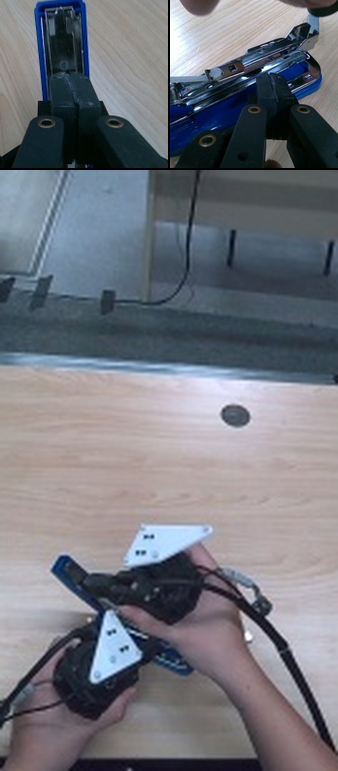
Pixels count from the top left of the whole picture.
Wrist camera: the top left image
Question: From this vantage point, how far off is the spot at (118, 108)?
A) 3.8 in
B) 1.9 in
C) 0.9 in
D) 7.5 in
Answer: D) 7.5 in

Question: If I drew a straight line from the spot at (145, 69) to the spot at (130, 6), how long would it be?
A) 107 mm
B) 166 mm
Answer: A) 107 mm

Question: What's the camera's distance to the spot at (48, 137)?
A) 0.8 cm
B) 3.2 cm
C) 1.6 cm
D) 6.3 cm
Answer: D) 6.3 cm

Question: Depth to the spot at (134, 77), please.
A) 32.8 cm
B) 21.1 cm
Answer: B) 21.1 cm

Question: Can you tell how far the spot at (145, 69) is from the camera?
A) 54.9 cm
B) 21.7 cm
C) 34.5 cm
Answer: B) 21.7 cm

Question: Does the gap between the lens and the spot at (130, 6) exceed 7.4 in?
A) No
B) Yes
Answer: B) Yes

